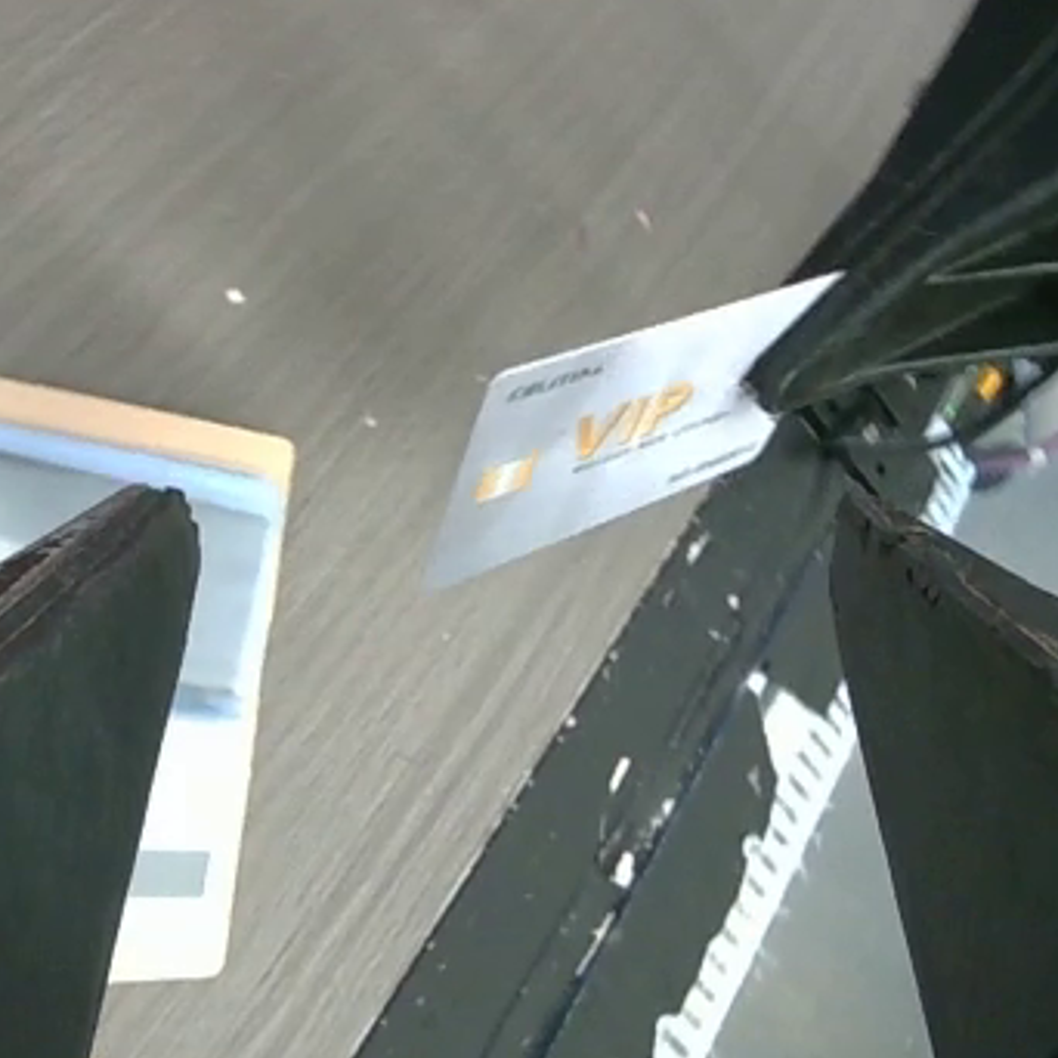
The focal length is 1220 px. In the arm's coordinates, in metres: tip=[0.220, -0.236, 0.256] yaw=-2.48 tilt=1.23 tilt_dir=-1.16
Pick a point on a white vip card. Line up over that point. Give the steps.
White vip card: pixel (604, 428)
Going straight down, the gripper lands at: (27, 611)
Offset right in the picture ≈ 0.041 m
Offset up in the picture ≈ 0.020 m
Picture right, in the arm's axes = (cos(yaw), sin(yaw)) = (cos(-2.48), sin(-2.48)) = (-0.789, -0.614)
Picture up, in the arm's axes = (-sin(yaw), cos(yaw)) = (0.614, -0.789)
Move = offset right × picture right + offset up × picture up = 0.041 × (-0.789, -0.614) + 0.020 × (0.614, -0.789) = (-0.020, -0.041) m
Target = tip + move = (0.220, -0.236) + (-0.020, -0.041) = (0.200, -0.277) m
Distance to move = √((-0.020)² + (-0.041)²) = 0.046 m
Lined up to begin with (within 0.02 m)? 0.046 ≥ 0.02, so no
